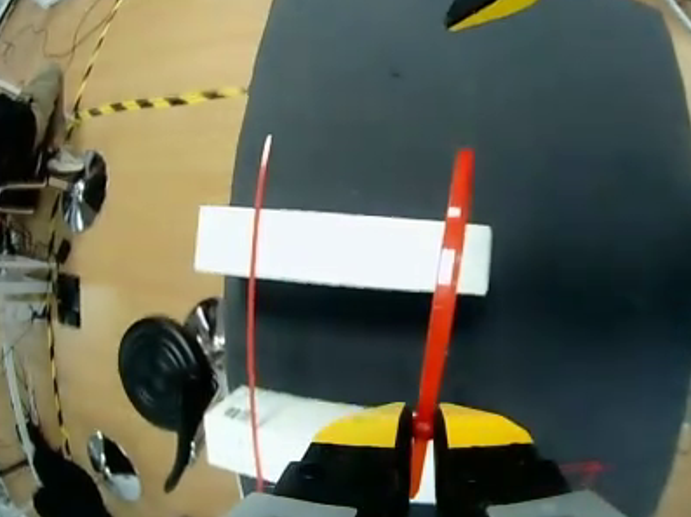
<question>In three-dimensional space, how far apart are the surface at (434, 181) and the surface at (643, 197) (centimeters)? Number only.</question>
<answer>30.5</answer>
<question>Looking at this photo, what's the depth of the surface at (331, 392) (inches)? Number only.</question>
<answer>17.1</answer>
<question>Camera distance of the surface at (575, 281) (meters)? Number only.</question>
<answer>0.398</answer>
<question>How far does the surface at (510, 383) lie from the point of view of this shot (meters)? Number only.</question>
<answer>0.407</answer>
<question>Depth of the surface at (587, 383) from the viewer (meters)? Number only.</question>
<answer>0.391</answer>
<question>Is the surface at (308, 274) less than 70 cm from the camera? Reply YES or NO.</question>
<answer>YES</answer>
